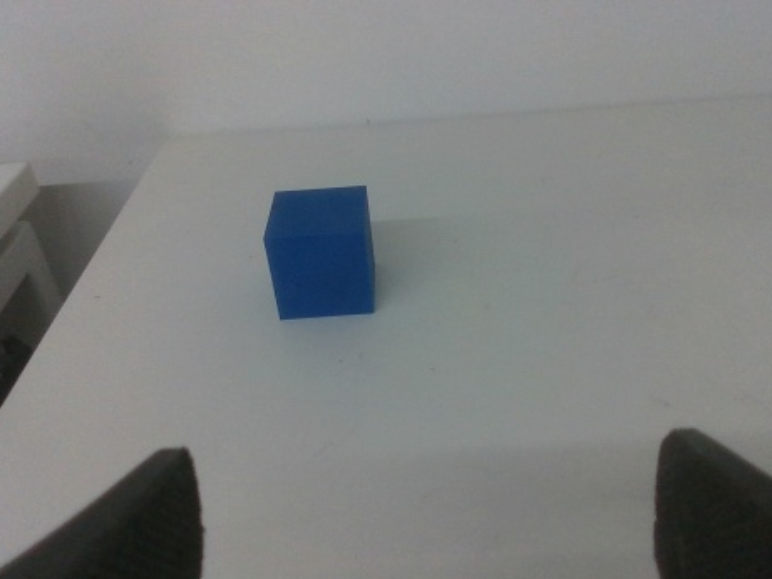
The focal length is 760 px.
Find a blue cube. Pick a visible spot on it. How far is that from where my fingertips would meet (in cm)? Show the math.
Where the fingertips would meet: pixel (433, 499), depth ≈ 11.9 cm
Blue cube: pixel (317, 236), depth ≈ 36.6 cm
Ahead = object depth - fingertip depth = 36.6 - 11.9 = 24.7 cm
Right of the fingertips ≈ -4.8 cm
Down from the fingertips ≈ -6.3 cm
Total distance = sqrt(ahead^2 + right^2 + down^2) = sqrt(24.7^2 + (-4.8)^2 + (-6.3)^2) = 25.9 cm
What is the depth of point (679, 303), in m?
0.385
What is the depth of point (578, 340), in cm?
36.6
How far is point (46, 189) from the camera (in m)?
0.635
